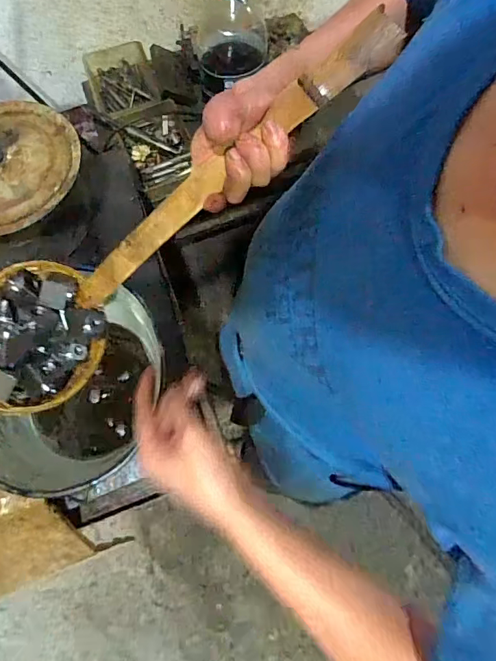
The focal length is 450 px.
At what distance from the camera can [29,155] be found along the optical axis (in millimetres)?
631

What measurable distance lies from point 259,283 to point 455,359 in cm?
21.6

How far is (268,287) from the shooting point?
0.41 meters

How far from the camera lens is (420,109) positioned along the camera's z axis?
236mm

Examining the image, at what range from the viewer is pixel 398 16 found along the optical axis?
1.164 feet

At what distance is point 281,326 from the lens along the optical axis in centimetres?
39.2

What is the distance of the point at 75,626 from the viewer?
1303 millimetres

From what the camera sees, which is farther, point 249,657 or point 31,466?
point 249,657

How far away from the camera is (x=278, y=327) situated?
1.303ft

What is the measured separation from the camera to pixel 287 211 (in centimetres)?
38.3

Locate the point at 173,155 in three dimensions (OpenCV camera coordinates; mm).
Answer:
(-190, -464, 1073)

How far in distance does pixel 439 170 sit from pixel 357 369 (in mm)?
133

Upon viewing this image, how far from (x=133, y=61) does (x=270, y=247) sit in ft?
3.53

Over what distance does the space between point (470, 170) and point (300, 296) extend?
164 mm

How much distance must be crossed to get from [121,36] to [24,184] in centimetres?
91.0

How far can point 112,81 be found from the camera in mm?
1110

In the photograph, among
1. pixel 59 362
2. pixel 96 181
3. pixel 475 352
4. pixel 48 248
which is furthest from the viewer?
pixel 96 181

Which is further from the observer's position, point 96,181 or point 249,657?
point 249,657

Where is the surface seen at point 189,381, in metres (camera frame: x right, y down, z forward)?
(-0.060, 0.036, 0.457)

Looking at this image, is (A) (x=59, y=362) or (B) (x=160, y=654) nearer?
(A) (x=59, y=362)

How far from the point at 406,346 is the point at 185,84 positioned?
1128 mm

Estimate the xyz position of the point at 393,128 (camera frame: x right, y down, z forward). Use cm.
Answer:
(8.4, -12.1, 25.4)

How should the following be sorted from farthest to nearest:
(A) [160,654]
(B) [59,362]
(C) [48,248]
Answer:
(A) [160,654], (C) [48,248], (B) [59,362]
